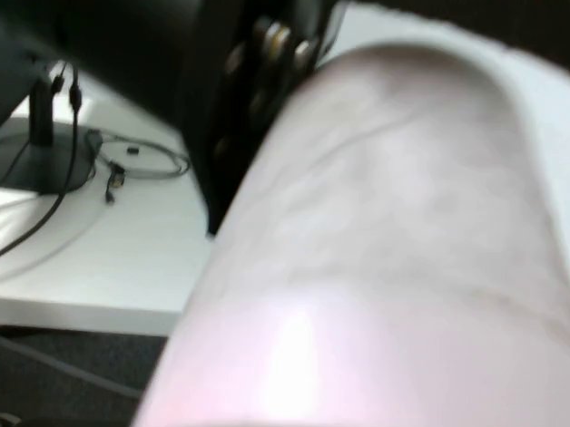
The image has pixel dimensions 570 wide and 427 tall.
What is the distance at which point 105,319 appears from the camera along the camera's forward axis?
0.608 m

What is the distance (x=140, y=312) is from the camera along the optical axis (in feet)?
1.989

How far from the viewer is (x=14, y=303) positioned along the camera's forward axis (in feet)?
1.930

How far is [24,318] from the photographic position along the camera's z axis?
0.600 meters
